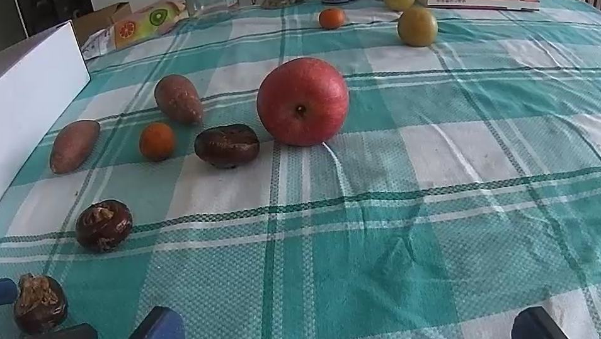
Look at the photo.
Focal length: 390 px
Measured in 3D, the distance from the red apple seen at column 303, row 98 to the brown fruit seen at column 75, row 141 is 0.223 m.
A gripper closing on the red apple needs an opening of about 0.067 m.
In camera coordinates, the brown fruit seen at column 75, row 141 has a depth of 0.294 m.
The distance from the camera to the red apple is 0.266 m.
